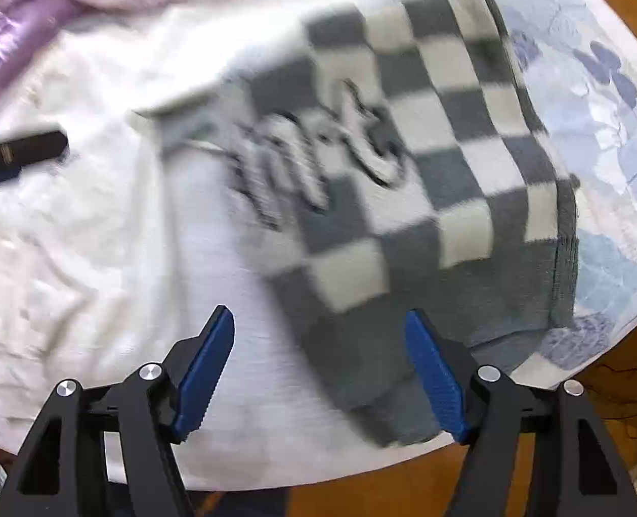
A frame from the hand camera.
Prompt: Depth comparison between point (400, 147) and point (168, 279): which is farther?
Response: point (168, 279)

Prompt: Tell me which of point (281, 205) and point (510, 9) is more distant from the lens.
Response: point (510, 9)

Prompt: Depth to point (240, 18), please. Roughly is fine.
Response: 0.34 m

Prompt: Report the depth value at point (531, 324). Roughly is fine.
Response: 0.23 m

